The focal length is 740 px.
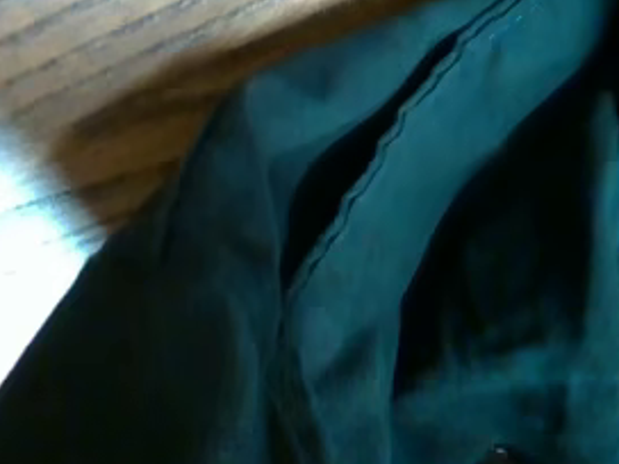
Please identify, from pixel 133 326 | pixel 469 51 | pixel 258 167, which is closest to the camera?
pixel 133 326

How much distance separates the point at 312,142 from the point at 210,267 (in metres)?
0.04

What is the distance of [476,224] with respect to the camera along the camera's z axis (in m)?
0.17

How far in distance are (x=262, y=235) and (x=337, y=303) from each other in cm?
3.5

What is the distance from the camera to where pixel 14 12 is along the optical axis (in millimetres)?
119

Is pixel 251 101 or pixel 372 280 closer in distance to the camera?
pixel 251 101

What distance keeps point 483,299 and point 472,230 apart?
0.01m

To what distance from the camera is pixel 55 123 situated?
5.26 inches

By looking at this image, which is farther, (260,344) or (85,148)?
(85,148)

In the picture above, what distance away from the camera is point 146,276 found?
102 mm

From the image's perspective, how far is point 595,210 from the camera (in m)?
0.16

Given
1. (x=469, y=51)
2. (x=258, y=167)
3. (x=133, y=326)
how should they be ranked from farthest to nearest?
(x=469, y=51) > (x=258, y=167) > (x=133, y=326)

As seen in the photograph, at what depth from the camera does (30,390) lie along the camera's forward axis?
3.52 inches

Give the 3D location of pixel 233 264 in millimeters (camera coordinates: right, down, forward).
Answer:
(-11, 5, 108)

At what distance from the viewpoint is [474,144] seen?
0.526 ft

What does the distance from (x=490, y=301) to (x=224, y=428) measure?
0.299 ft

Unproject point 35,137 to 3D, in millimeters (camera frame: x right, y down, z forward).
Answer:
(-52, -18, 133)

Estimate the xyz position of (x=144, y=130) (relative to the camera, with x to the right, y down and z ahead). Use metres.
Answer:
(-0.033, -0.020, 0.143)

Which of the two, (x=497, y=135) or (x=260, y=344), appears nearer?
(x=260, y=344)

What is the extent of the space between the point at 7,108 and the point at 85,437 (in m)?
0.07

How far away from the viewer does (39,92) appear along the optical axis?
129 mm

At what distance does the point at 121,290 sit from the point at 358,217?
55 millimetres

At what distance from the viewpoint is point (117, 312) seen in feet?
0.32
